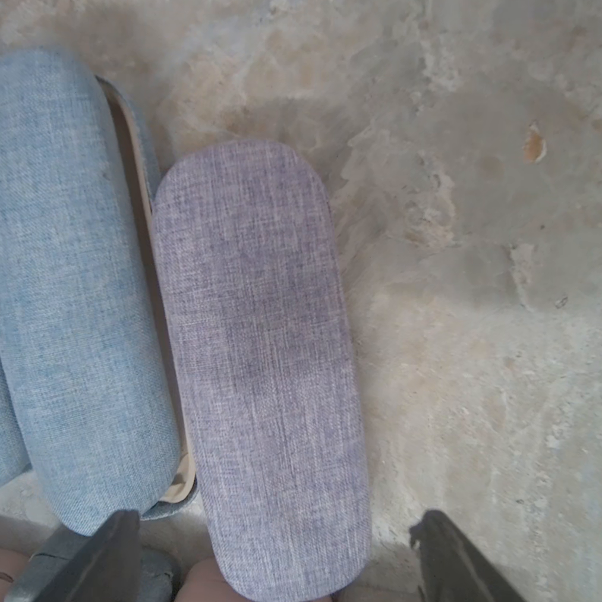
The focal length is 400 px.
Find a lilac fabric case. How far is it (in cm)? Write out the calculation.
Location: (258, 353)
Edges: (226, 143), (307, 600)
Span in pixels = √((307 − 226)² + (600 − 143)²) = 464 px
Actual span ≈ 15.5 cm
Distance from the camera = focal length × actual span / span in pixels = 400 × 15.5 / 464 = 13.4 cm
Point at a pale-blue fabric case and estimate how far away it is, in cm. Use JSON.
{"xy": [68, 291], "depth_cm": 13.3}
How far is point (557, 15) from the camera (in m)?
0.135
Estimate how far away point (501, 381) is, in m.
0.158
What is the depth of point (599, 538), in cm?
16.4
